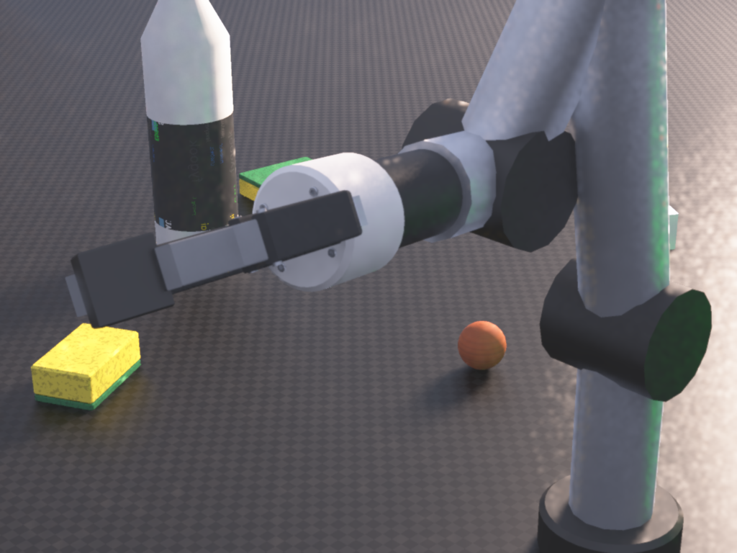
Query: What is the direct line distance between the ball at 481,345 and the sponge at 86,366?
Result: Close to 33.9 cm.
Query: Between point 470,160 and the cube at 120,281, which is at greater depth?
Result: Point 470,160 is the more distant one.
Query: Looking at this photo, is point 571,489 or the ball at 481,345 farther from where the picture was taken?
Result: The ball at 481,345 lies farther out.
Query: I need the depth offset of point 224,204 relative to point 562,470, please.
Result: Estimated 34.7 cm.
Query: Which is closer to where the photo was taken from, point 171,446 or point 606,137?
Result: The closer one is point 606,137.
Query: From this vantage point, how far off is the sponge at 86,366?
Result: Depth: 113.5 cm.
